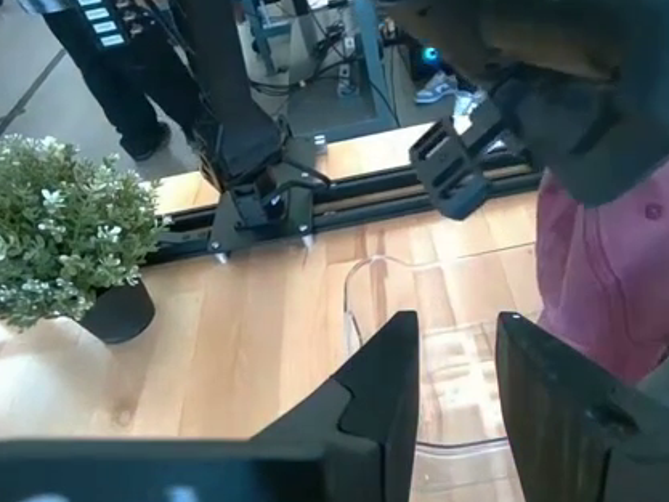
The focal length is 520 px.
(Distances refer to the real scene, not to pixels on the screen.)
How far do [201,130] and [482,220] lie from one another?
1.044ft

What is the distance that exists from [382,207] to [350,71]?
2026mm

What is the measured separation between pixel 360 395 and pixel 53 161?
506 mm

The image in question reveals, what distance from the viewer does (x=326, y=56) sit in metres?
2.654

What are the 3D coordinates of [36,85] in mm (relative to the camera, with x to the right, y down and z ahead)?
(-1934, -1081, 3687)

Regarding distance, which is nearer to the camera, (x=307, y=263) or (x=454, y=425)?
(x=454, y=425)

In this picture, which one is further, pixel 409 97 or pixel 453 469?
pixel 409 97

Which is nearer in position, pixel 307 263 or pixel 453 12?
pixel 453 12

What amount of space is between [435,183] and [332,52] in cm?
256.3

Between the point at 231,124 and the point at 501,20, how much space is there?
1.342 feet

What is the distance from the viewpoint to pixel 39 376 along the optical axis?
0.605 meters

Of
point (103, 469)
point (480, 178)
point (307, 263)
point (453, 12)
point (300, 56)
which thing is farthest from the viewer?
point (300, 56)

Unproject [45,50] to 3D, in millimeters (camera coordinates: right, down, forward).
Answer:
(-2055, -1443, 4045)

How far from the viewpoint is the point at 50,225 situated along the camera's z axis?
1.547 feet

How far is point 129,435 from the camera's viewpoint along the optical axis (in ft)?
1.684

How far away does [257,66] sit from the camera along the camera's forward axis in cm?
280.3

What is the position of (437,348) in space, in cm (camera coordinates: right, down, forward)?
(9.8, 9.2, 48.1)

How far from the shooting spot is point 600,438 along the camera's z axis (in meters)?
0.057

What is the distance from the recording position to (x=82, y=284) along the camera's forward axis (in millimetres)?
491

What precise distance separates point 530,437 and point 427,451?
1.191 feet

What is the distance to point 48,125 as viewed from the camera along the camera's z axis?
10.570 ft

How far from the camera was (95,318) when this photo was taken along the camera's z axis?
56.6 centimetres

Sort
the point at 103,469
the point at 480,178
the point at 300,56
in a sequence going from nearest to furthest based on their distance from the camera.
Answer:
the point at 103,469 < the point at 480,178 < the point at 300,56
